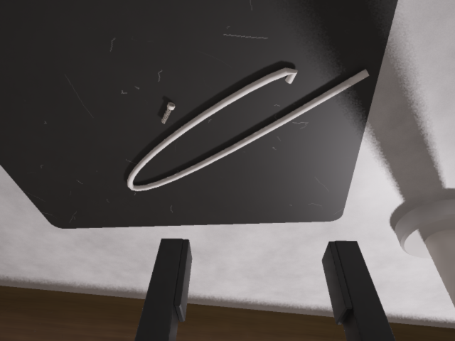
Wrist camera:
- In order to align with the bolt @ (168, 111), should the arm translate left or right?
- Left
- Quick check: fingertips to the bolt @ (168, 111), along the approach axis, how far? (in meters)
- 0.154 m
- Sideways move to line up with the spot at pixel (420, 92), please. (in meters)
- Right: 0.140 m
